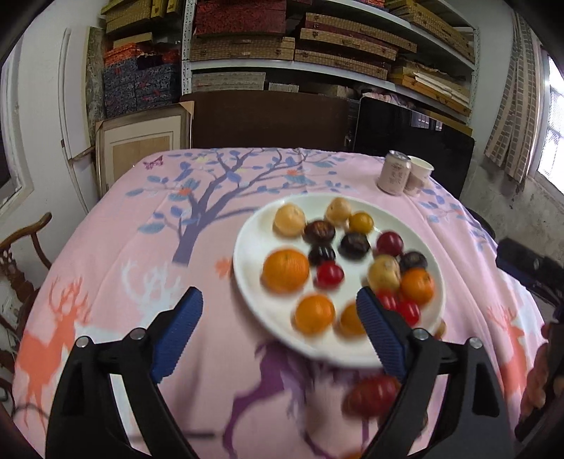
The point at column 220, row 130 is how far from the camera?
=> 101.6 cm.
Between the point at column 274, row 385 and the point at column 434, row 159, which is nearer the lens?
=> The point at column 274, row 385.
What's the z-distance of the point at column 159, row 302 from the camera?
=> 20.0 cm.
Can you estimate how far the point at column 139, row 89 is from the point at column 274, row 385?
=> 146.7 cm.
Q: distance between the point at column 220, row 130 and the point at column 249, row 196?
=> 83.6 cm.
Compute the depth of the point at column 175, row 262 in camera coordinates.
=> 24.6 cm.
